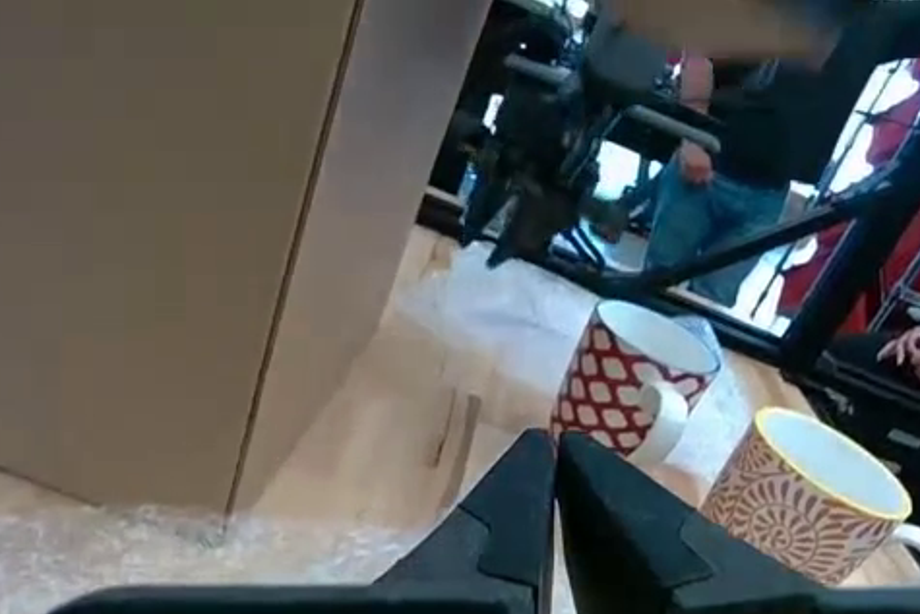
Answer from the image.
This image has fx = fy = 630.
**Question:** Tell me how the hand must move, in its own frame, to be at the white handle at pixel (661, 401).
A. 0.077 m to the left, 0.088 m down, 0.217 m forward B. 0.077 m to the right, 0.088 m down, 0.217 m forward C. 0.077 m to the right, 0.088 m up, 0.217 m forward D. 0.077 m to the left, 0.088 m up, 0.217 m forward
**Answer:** B

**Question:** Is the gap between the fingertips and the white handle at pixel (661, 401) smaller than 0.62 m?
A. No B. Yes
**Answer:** B

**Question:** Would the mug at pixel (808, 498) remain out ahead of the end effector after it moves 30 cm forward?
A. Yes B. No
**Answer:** B

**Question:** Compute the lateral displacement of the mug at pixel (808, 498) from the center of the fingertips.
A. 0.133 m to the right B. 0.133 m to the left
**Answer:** A

